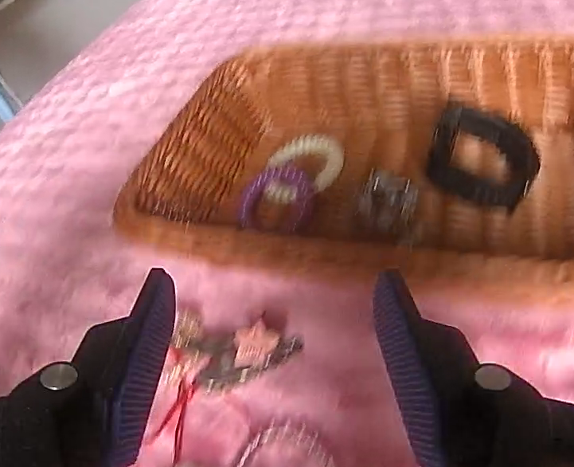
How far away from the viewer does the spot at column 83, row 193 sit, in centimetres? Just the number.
40.0
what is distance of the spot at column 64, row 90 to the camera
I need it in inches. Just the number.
23.2
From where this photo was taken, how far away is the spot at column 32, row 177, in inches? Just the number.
17.7
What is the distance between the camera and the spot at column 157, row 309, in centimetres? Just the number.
10.9
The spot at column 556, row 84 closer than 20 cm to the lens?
nope
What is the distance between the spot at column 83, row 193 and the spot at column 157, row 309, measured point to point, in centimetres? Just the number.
33.0
